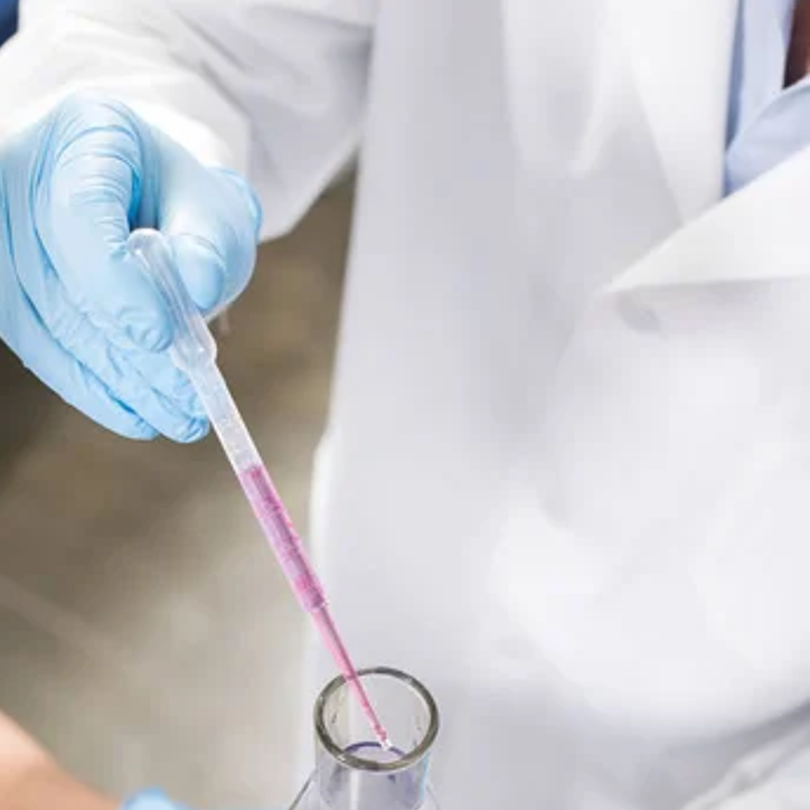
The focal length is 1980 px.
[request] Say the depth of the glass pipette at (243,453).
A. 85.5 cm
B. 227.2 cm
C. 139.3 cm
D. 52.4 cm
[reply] D
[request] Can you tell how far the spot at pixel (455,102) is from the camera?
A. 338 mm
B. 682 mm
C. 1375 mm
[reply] B
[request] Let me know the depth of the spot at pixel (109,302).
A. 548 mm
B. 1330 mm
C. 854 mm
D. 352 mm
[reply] A
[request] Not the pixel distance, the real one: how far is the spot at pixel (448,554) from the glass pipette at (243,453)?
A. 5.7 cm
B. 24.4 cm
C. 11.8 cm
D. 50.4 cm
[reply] B
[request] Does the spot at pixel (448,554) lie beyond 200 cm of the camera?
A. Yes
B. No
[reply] B
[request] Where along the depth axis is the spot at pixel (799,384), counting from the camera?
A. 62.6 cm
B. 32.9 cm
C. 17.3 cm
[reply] A
